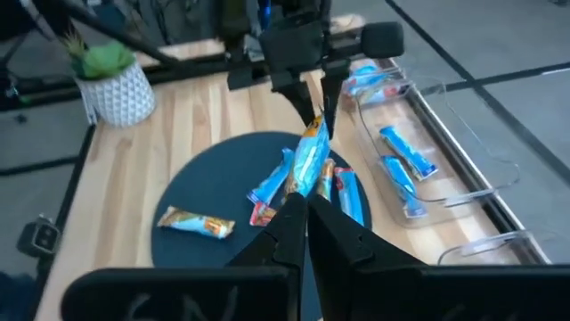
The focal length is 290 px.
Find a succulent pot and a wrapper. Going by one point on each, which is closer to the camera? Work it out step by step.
Succulent pot: pixel (118, 96), depth ≈ 61.5 cm
Wrapper: pixel (179, 219), depth ≈ 48.6 cm
Compare the depths: 48.6 < 61.5
Closer: wrapper
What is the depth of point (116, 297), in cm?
3.3
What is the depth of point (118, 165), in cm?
60.4
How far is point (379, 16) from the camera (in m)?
2.603
